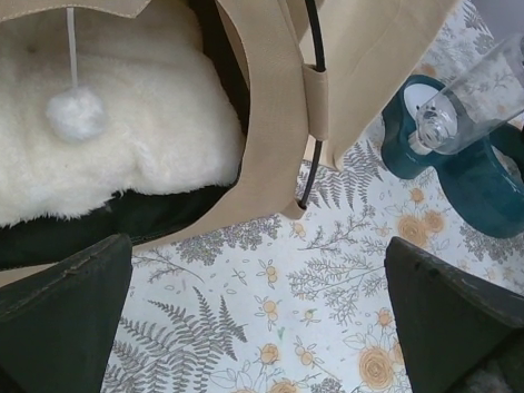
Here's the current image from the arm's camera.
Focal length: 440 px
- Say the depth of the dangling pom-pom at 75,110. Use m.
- 0.295 m.
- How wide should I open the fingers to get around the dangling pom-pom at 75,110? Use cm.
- 3.7 cm.
